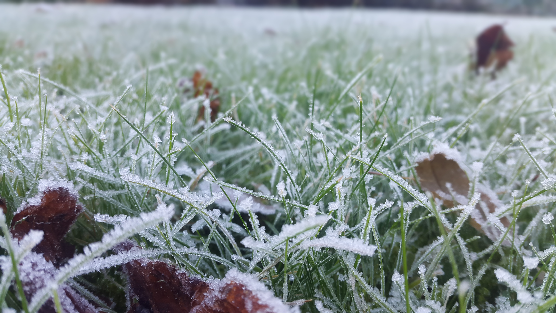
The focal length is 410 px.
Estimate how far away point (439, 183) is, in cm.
21.7
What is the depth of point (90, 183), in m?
0.191
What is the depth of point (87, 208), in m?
0.188
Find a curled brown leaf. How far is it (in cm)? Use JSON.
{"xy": [194, 291], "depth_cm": 15.8}
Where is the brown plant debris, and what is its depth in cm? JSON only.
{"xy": [457, 189], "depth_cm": 21.4}
